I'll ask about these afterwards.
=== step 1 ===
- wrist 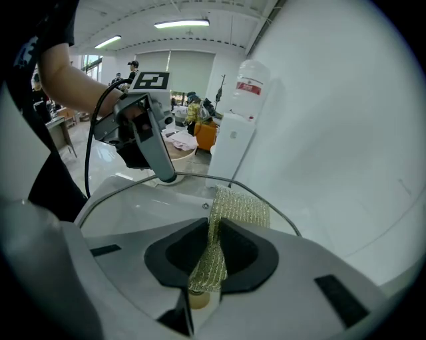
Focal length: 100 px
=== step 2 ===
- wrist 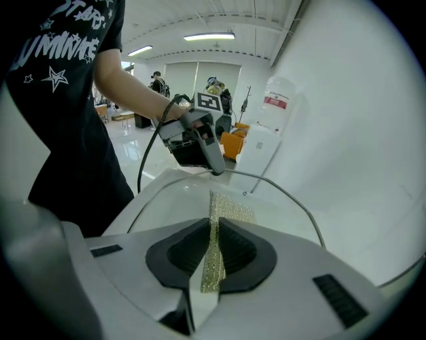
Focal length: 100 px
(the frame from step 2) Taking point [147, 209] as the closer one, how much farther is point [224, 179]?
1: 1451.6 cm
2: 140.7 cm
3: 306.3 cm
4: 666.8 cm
2: 140.7 cm
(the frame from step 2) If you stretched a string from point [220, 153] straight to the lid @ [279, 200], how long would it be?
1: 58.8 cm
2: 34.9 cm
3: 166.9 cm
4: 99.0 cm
1: 58.8 cm
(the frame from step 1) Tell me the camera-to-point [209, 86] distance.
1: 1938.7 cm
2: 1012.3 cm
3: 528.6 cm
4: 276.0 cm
4: 276.0 cm
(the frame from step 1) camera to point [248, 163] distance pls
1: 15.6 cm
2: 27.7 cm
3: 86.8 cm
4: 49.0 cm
3: 86.8 cm
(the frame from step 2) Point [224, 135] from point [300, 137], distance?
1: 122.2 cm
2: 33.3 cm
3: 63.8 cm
1: 122.2 cm
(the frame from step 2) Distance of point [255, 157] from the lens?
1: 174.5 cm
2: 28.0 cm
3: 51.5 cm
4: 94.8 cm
4: 94.8 cm
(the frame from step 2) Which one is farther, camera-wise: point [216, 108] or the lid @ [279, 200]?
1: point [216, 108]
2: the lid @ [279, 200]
2: the lid @ [279, 200]
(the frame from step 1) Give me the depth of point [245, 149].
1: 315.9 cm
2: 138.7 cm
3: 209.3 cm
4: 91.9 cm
4: 91.9 cm
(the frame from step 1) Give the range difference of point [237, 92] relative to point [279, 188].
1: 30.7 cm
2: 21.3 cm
1: 30.7 cm
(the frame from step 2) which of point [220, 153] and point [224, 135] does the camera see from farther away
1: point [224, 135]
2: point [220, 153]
1: point [224, 135]
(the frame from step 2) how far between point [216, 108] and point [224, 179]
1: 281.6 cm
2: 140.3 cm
2: 140.3 cm
